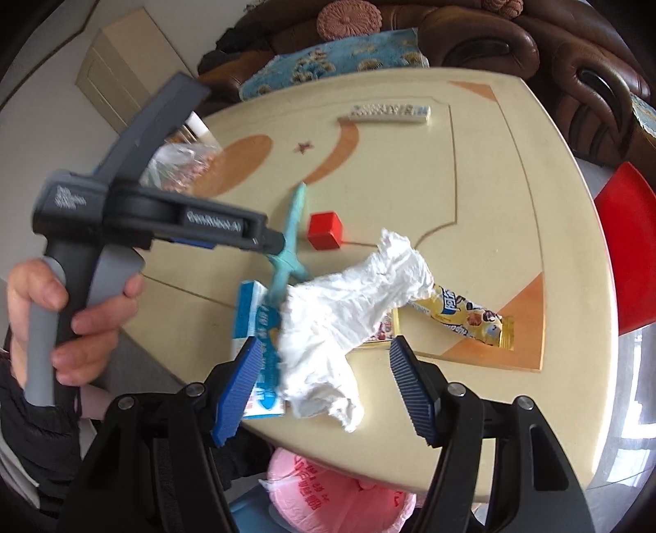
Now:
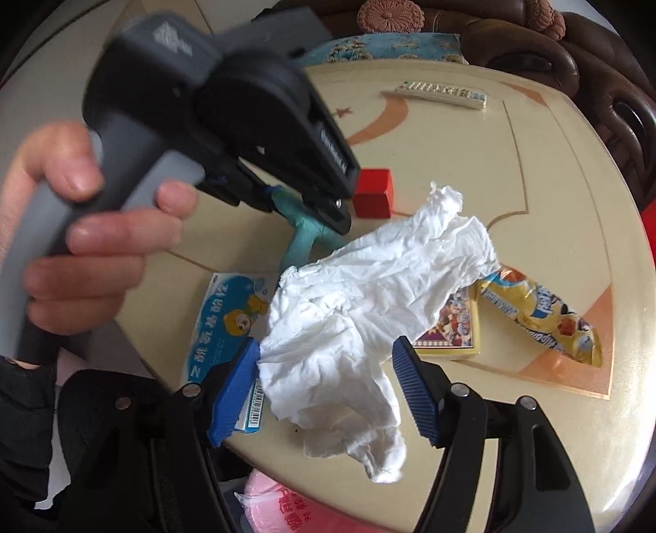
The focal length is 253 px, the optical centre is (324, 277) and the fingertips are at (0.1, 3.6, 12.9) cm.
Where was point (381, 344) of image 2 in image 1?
[343, 344]
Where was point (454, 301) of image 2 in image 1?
[387, 314]
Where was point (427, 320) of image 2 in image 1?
[370, 330]
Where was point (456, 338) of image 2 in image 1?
[381, 334]
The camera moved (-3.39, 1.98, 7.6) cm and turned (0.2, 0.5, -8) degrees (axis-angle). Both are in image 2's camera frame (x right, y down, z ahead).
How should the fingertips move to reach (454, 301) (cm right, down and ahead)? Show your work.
In image 1: (387, 314)
Lens distortion: too large to triangulate
Estimated depth ≈ 13.0 cm
Right of the camera ≈ 7.4 cm
Down from the camera ≈ 1.4 cm
From the fingertips = (right, down, depth) − fingertips = (7.4, 1.4, 13.0) − (0.1, 3.6, 12.9) = (7.3, -2.2, 0.1) cm
Between the fingers? no
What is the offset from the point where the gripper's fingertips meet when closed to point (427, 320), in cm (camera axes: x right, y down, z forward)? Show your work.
In image 1: (370, 330)
Lens distortion: too large to triangulate
Estimated depth ≈ 12.1 cm
Right of the camera ≈ 5.3 cm
Down from the camera ≈ 2.2 cm
From the fingertips = (right, down, depth) − fingertips = (5.3, 2.2, 12.1) − (0.1, 3.6, 12.9) = (5.2, -1.4, -0.8) cm
Between the fingers? no
